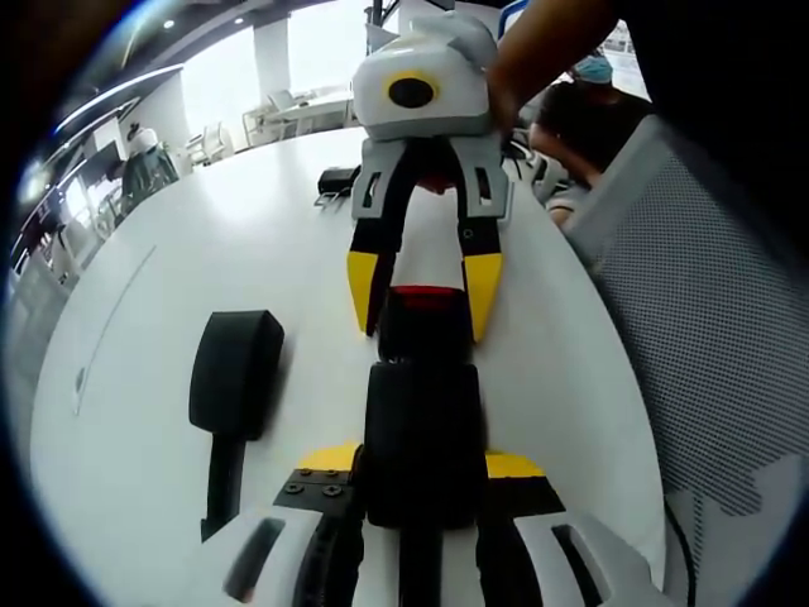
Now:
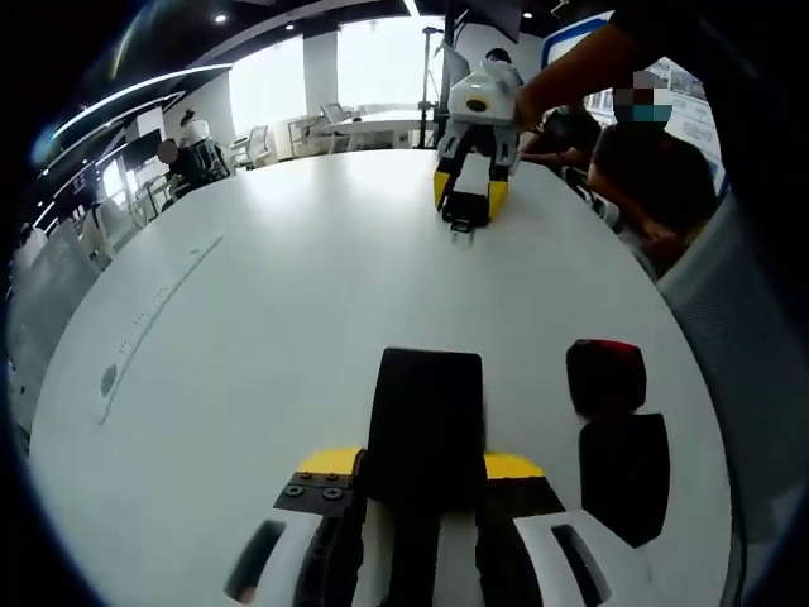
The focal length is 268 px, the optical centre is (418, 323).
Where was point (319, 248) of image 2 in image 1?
[219, 242]
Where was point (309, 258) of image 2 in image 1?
[210, 252]
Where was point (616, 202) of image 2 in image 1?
[559, 159]
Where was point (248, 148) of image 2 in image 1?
[203, 145]
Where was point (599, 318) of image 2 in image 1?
[450, 266]
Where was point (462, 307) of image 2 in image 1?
[303, 274]
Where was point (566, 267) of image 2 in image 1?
[430, 221]
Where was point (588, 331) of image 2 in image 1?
[428, 281]
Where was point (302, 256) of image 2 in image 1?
[207, 251]
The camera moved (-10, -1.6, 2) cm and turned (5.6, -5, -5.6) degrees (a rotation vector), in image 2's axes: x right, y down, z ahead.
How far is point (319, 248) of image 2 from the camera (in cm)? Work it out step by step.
Same point in image 1: (219, 242)
Lens distortion: too large to triangulate
Estimated depth ≈ 24.3 cm
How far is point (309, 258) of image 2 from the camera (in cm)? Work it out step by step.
Same point in image 1: (210, 252)
Lens distortion: too large to triangulate
Estimated depth ≈ 23.2 cm
